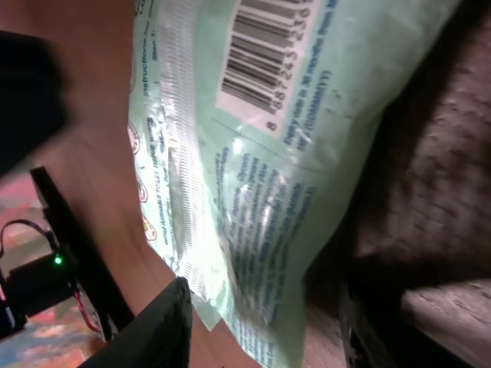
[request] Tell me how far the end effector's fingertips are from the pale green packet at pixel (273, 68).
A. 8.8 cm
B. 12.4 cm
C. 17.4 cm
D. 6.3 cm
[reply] D
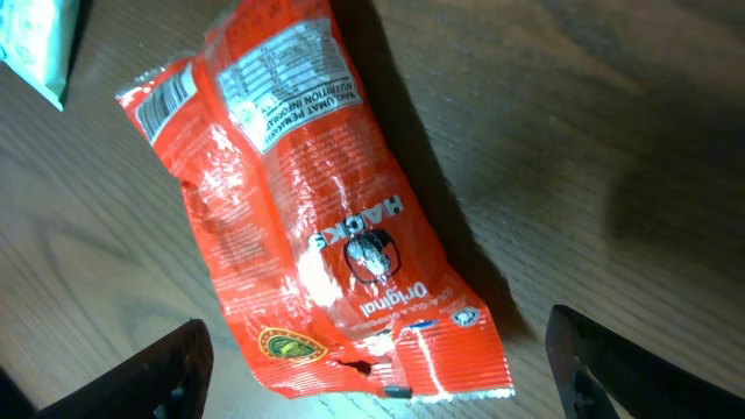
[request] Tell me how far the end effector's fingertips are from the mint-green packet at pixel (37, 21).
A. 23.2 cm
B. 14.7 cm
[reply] A
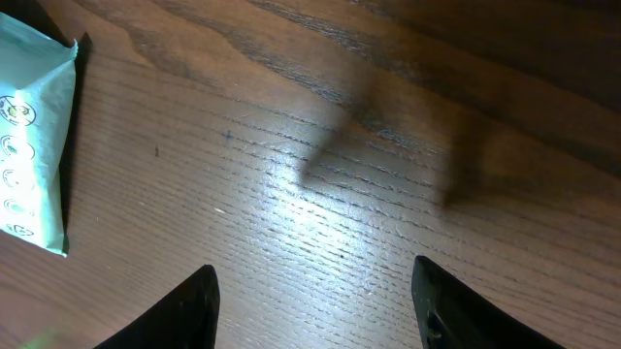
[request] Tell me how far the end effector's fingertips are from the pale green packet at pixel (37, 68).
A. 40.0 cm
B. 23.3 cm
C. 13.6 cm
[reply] C
